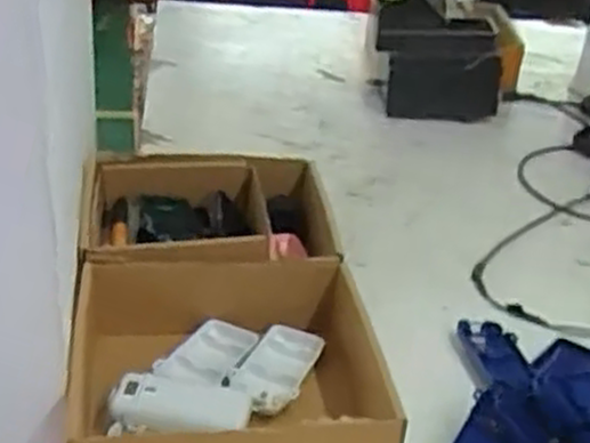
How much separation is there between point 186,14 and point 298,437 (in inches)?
37.81

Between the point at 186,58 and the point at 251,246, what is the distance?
629 mm

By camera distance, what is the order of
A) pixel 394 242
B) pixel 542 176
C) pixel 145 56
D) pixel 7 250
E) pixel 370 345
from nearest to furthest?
pixel 7 250, pixel 370 345, pixel 394 242, pixel 542 176, pixel 145 56

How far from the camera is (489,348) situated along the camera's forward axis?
74.8cm

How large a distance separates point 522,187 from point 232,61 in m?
0.479

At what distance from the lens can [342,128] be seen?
110.9 cm

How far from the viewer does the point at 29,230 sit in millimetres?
547

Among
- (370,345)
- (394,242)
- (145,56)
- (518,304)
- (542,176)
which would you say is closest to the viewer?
(370,345)

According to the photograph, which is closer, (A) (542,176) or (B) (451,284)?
(B) (451,284)

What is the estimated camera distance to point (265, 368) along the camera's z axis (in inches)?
27.40

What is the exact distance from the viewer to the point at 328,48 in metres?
1.366

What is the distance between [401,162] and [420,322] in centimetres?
30.0

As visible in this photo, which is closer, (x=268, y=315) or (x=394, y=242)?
(x=268, y=315)

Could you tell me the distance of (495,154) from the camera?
1084 mm

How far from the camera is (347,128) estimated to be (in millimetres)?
1114

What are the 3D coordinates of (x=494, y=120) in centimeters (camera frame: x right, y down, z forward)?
(25.8, -13.0, 117.4)

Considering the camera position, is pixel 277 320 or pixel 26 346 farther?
pixel 277 320

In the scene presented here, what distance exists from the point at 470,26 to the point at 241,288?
580 millimetres

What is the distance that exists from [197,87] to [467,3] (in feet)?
1.517

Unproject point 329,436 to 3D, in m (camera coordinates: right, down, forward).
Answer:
(0.021, 0.132, 0.557)

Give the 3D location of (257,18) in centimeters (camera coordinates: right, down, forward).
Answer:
(-5.9, -31.8, 144.2)

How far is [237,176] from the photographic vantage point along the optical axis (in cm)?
84.3

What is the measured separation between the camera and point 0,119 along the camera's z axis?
495 mm
